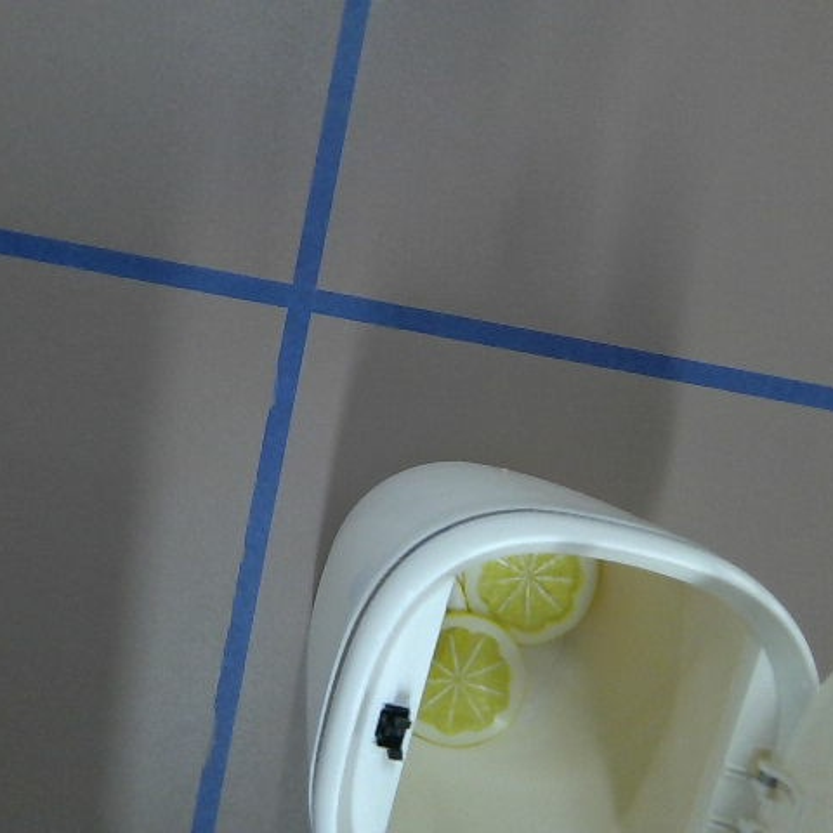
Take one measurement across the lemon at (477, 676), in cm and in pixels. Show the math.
Real size: about 5.5 cm
Opposite edges: (459, 745), (492, 621)
Size in pixels = sqrt((492 - 459)^2 + (745 - 621)^2) = 128 px
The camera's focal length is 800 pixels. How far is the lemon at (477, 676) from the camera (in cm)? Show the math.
Depth = focal length * real size / size in pixels = 800 * 5.5 / 128 = 34.4 cm
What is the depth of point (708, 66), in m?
0.332
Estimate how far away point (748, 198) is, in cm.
33.8
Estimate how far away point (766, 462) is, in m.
0.350
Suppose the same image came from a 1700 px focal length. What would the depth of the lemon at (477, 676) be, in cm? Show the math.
Depth = focal length * real size / size in pixels = 1700 * 5.5 / 128 = 73.0 cm
